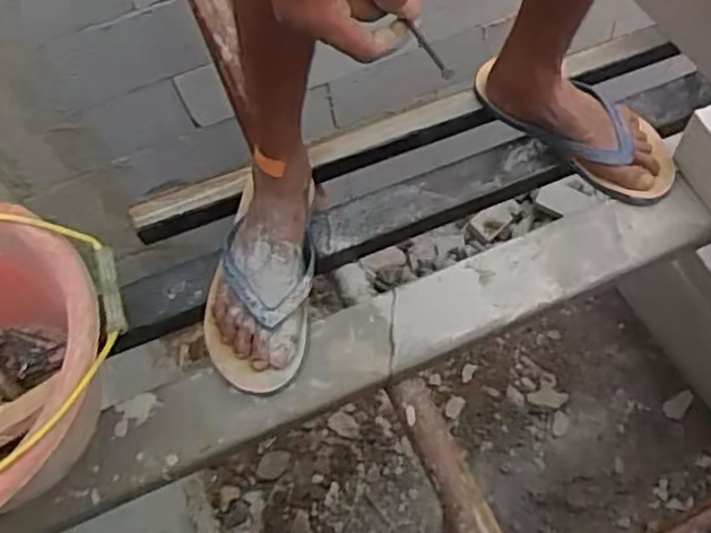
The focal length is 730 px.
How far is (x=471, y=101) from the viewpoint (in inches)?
37.39

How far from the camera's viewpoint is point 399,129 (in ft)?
3.08

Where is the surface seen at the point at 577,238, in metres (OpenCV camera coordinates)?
(0.260, -0.036, 0.841)

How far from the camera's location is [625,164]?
853 millimetres

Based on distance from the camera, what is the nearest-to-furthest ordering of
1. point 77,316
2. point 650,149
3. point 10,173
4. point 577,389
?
point 77,316 → point 650,149 → point 10,173 → point 577,389

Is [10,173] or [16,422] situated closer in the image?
[16,422]

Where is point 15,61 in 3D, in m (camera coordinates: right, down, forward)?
(-0.711, -0.440, 1.541)

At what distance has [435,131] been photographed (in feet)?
3.11

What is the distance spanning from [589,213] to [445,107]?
24.1 centimetres

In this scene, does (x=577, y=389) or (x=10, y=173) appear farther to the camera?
(x=577, y=389)

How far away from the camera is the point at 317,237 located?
0.88 m

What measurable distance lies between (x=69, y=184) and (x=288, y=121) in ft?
4.38

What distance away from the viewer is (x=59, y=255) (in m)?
0.68

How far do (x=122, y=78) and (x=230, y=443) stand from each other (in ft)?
3.90

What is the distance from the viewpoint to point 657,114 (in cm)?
91.9

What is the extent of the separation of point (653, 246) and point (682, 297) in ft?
5.75

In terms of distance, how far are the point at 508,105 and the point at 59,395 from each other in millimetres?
584

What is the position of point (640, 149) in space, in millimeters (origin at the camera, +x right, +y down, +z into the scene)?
(349, -145, 860)

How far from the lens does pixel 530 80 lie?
0.80 m

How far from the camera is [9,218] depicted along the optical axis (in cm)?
69.0

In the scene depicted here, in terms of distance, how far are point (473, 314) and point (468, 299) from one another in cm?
1.8

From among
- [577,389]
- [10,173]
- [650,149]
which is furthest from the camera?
[577,389]
